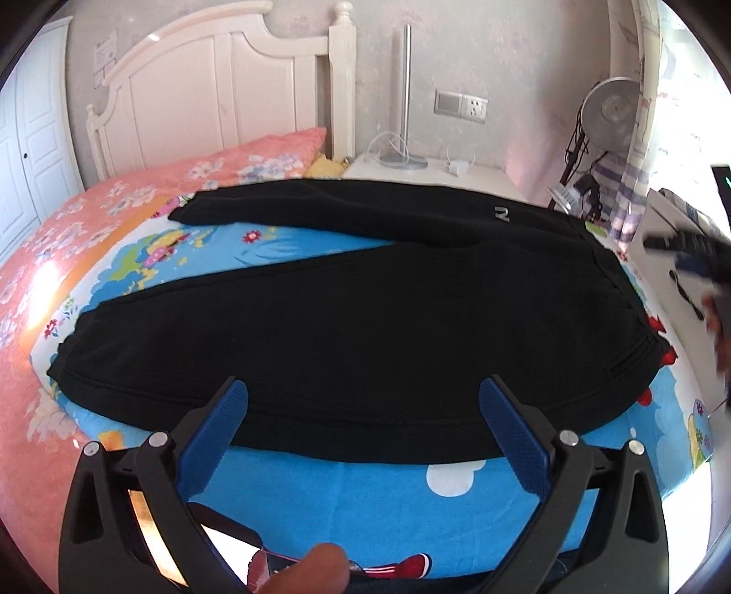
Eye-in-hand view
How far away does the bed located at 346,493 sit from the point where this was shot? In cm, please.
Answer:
Its depth is about 16.7 centimetres.
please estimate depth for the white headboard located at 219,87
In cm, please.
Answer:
Looks like 71.1 centimetres.
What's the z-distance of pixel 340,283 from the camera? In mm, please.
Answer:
The depth is 304 millimetres.
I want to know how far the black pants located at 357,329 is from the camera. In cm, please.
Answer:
Somewhere near 25.9 centimetres.
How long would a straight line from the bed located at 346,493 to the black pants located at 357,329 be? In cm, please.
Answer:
My estimate is 14.4 centimetres.
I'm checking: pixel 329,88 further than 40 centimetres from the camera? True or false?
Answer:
true
